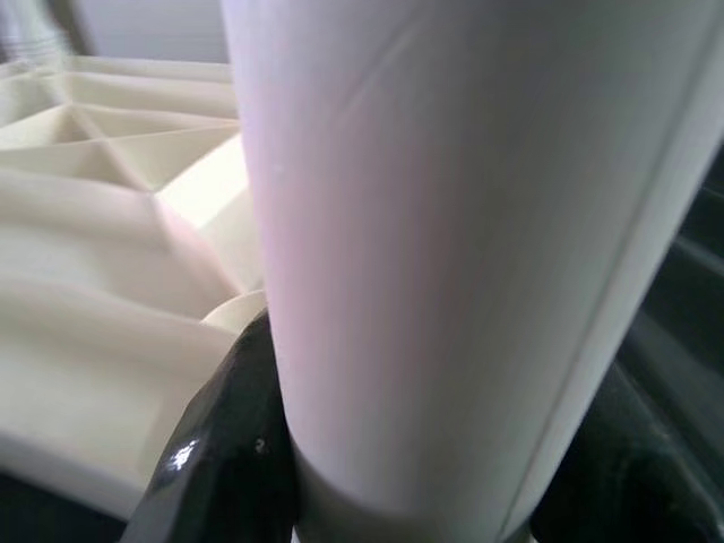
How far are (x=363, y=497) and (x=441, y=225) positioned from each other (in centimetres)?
3.5

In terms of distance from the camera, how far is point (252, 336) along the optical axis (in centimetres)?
6.9

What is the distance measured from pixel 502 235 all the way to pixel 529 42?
1.9 cm

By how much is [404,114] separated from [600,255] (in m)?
0.028

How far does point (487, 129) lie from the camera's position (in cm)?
4.5

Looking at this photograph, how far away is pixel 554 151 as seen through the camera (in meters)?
0.045

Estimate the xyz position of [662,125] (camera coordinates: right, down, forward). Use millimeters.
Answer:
(30, -14, 46)

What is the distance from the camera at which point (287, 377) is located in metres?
0.057

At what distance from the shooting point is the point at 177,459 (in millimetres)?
56

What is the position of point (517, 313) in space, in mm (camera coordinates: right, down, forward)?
(19, 6, 55)

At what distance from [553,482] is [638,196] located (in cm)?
3.7

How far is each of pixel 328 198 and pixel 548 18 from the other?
2.7 centimetres

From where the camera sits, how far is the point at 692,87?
44mm

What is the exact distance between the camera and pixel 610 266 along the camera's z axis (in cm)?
5.4

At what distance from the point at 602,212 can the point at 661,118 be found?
1.0 cm

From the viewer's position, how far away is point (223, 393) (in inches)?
2.37

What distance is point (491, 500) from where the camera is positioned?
5.6 centimetres

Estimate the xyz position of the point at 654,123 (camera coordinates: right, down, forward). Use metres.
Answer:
(0.029, -0.014, 0.045)
